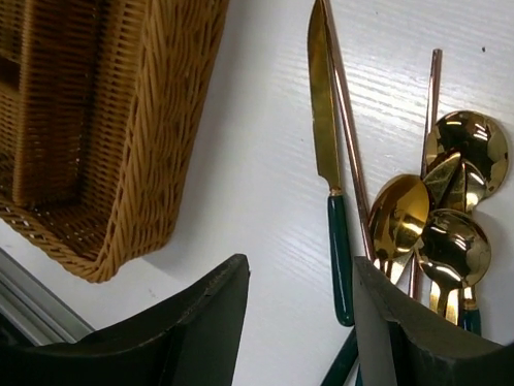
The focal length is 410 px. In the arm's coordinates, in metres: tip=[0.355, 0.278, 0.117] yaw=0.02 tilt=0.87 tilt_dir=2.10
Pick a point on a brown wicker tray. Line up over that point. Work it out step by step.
Brown wicker tray: at (162, 12)
Spot straight below the gripper: (387, 226)
Offset right in the picture: about -0.109 m
Offset up in the picture: about 0.115 m
Picture right, in the arm's axes = (cos(yaw), sin(yaw)) = (cos(0.02), sin(0.02)) = (1.000, 0.020)
Picture up, in the arm's axes = (-sin(yaw), cos(yaw)) = (-0.020, 1.000)
Move = offset right * picture right + offset up * picture up = -0.109 * (1.000, 0.020) + 0.115 * (-0.020, 1.000) = (-0.111, 0.113) m
Goal = tip + move = (0.355, 0.278) + (-0.111, 0.113) = (0.244, 0.391) m
Distance to move = sqrt((-0.111)^2 + 0.113^2) = 0.158 m
Lined up before the move (within 0.02 m)? 0.158 >= 0.02, so no
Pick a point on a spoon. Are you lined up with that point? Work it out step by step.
Spoon: at (453, 250)
Spot straight below the gripper: (387, 226)
Offset right in the picture: about 0.040 m
Offset up in the picture: about -0.005 m
Picture right, in the arm's axes = (cos(yaw), sin(yaw)) = (cos(0.02), sin(0.02)) = (1.000, 0.020)
Picture up, in the arm's axes = (-sin(yaw), cos(yaw)) = (-0.020, 1.000)
Move = offset right * picture right + offset up * picture up = 0.040 * (1.000, 0.020) + (-0.005) * (-0.020, 1.000) = (0.040, -0.004) m
Goal = tip + move = (0.355, 0.278) + (0.040, -0.004) = (0.395, 0.274) m
Distance to move = sqrt(0.040^2 + (-0.004)^2) = 0.040 m
Lined up (within 0.02 m)? 0.040 >= 0.02, so no
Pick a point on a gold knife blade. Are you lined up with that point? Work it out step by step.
Gold knife blade: at (324, 124)
Spot straight below the gripper: (387, 226)
Offset right in the picture: about -0.042 m
Offset up in the picture: about 0.058 m
Picture right, in the arm's axes = (cos(yaw), sin(yaw)) = (cos(0.02), sin(0.02)) = (1.000, 0.020)
Picture up, in the arm's axes = (-sin(yaw), cos(yaw)) = (-0.020, 1.000)
Move = offset right * picture right + offset up * picture up = -0.042 * (1.000, 0.020) + 0.058 * (-0.020, 1.000) = (-0.043, 0.057) m
Goal = tip + move = (0.355, 0.278) + (-0.043, 0.057) = (0.312, 0.335) m
Distance to move = sqrt((-0.043)^2 + 0.057^2) = 0.071 m
Lined up (within 0.02 m)? 0.071 >= 0.02, so no
